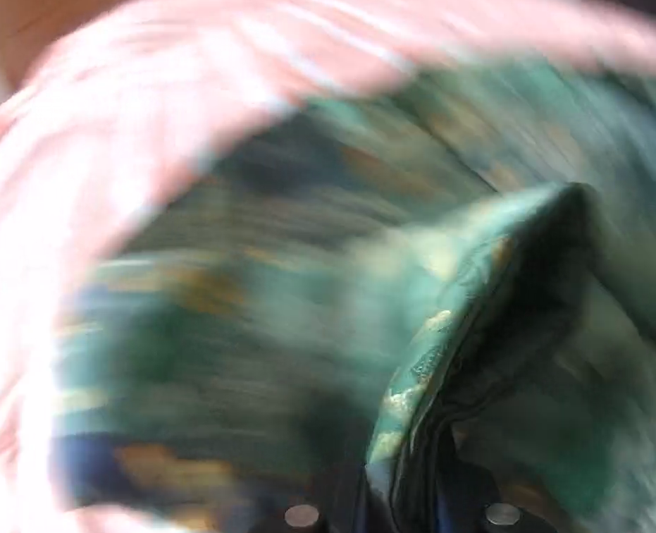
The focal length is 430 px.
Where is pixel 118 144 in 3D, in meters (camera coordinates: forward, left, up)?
(0.563, 0.307, 0.180)

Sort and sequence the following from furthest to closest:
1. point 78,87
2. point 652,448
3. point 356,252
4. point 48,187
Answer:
1. point 78,87
2. point 48,187
3. point 356,252
4. point 652,448

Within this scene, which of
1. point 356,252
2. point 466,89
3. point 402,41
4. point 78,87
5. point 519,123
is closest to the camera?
point 356,252

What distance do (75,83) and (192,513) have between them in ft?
4.091

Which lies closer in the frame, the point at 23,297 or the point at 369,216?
the point at 369,216

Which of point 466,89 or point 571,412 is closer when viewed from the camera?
point 571,412

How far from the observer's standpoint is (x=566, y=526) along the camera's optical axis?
136 millimetres

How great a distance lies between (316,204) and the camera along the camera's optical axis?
0.306 meters

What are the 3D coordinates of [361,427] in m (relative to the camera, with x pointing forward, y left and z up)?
(0.185, -0.014, -0.071)

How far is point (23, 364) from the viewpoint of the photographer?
0.982 feet

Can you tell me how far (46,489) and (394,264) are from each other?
0.891ft

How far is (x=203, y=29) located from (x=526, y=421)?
122.3 cm

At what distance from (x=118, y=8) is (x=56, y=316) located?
1.537m

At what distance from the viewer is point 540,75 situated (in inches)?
16.09

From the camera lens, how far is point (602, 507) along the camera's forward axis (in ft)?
0.443

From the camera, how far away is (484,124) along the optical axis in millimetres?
363

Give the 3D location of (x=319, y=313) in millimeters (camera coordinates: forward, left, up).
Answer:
(225, 4, -24)

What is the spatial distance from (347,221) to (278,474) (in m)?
0.167

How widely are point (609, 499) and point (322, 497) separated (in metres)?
0.141

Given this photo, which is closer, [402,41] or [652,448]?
[652,448]

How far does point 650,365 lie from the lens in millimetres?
172

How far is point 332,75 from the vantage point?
1.879 feet

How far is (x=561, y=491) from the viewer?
14.7 cm
